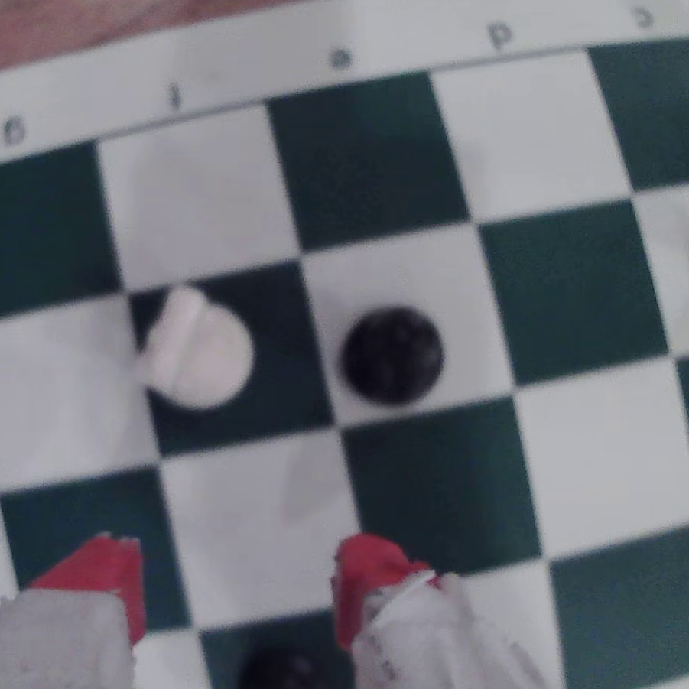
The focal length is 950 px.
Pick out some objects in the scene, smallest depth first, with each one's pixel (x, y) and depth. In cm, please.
- white chess piece: [197, 354], 17.0 cm
- black chess piece: [392, 355], 17.4 cm

